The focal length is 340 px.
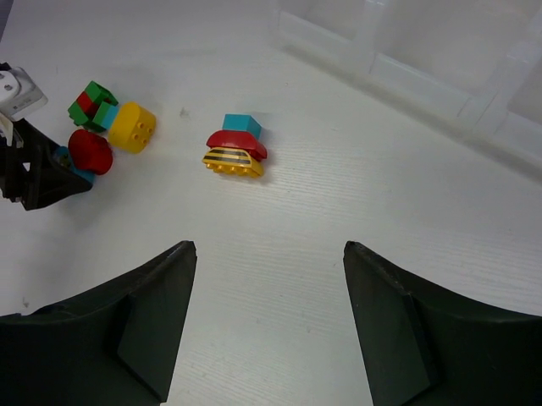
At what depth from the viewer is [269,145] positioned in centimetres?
37.9

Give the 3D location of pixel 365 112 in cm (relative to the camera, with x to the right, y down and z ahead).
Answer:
(10.1, -9.2, 34.5)

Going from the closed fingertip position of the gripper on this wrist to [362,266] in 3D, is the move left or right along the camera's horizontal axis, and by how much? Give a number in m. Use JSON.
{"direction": "right", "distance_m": 0.033}

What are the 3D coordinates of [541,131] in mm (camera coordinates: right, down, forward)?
(204, -52, 246)

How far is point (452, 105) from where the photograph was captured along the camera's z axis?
27.9 centimetres

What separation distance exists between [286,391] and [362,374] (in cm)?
7.5

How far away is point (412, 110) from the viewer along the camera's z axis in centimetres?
32.8

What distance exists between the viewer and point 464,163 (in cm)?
30.2

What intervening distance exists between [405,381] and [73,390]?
74 mm

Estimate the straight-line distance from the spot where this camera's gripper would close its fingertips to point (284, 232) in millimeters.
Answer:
203

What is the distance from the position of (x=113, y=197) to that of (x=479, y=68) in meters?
0.450

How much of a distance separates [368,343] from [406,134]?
262 mm

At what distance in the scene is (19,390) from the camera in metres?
0.052

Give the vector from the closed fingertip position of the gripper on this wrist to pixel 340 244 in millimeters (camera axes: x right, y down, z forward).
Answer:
(71, 21, 179)

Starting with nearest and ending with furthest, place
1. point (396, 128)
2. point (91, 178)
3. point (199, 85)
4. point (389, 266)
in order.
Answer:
point (389, 266)
point (396, 128)
point (199, 85)
point (91, 178)

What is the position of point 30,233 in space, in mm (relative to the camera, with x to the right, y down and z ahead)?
(-360, 49, 499)

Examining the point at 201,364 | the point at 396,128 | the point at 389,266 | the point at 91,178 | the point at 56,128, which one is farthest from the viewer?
the point at 56,128

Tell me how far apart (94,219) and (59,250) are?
74 millimetres

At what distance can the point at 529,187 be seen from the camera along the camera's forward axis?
280 mm

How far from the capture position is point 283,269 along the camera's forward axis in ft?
1.129

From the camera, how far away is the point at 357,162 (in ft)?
1.109

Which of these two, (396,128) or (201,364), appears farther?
(201,364)

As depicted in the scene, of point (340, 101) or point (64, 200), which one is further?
point (64, 200)

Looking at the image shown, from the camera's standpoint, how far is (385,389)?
9.5 centimetres

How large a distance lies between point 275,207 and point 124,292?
0.278 m

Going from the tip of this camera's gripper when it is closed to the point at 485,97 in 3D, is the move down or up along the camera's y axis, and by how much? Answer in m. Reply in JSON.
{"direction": "up", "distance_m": 0.102}
